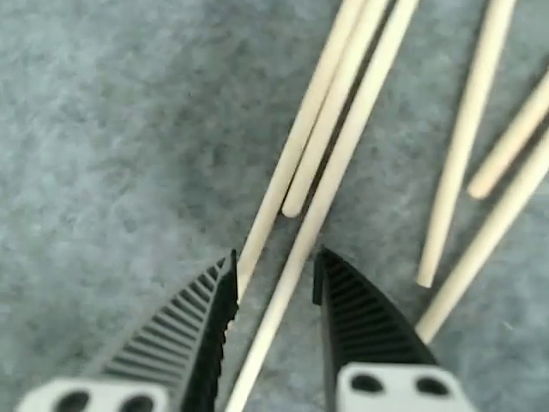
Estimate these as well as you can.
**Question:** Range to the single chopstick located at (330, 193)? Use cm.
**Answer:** around 12.2 cm

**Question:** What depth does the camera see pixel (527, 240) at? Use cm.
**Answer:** around 11.7 cm

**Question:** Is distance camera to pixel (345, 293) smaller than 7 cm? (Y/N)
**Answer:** N

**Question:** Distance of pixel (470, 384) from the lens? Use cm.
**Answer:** around 12.7 cm

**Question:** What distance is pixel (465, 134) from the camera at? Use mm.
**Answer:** around 112 mm

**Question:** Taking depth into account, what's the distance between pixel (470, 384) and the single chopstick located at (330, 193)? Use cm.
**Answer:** around 7.8 cm

